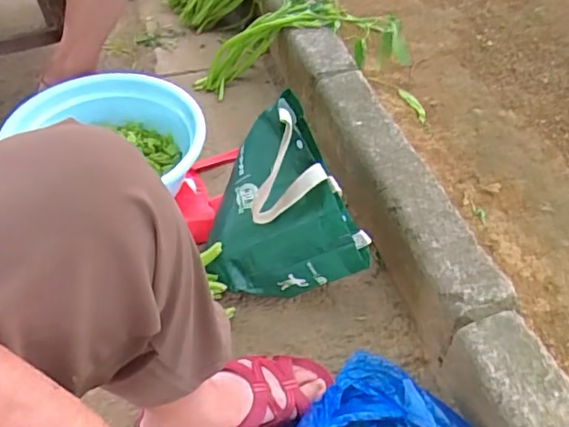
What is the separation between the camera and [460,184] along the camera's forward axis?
38.19 inches

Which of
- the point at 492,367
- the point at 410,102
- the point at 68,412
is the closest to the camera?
the point at 68,412

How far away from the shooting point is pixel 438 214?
0.76 m

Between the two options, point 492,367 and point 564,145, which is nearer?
point 492,367

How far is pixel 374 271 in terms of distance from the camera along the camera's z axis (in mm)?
854

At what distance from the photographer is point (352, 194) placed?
91.0 cm

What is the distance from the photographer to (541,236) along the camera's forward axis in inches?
34.95

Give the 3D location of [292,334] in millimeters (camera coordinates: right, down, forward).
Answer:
(12, 172, 773)

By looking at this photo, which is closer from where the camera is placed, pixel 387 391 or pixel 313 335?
pixel 387 391

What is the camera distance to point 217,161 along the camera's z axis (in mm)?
992

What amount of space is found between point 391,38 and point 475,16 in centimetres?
41.2

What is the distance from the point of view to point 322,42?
1041 millimetres

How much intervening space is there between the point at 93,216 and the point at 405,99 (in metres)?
0.93

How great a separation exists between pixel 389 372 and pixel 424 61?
30.44 inches

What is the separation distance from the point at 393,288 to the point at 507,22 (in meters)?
0.88

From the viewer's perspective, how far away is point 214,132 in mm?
1105

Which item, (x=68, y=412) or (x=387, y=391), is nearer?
(x=68, y=412)

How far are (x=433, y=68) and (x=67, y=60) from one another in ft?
2.50

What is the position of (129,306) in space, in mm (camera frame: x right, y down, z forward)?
(-92, 55, 324)

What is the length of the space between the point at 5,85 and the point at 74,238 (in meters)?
0.96

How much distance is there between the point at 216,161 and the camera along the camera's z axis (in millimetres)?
994

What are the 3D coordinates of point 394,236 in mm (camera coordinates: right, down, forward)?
(156, 33, 772)

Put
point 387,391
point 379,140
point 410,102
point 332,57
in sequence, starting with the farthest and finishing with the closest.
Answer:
1. point 410,102
2. point 332,57
3. point 379,140
4. point 387,391
